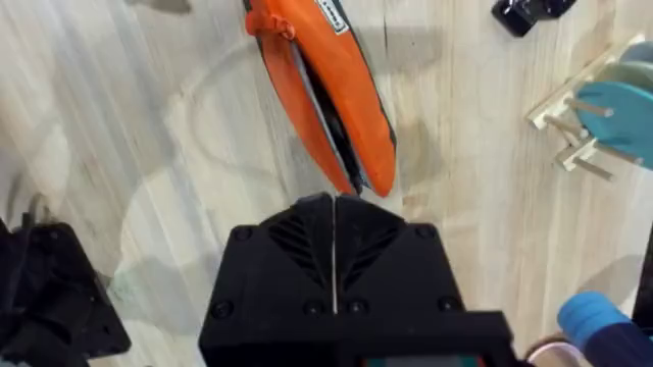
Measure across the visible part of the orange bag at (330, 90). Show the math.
Physical size ≈ 8.1 cm
Opposite edges: (286, 111), (370, 72)
Size in the image = √((370 - 286)² + (111 - 72)²) = 93 px
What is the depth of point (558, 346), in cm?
53.6
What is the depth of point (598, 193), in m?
0.452
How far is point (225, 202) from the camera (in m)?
0.425
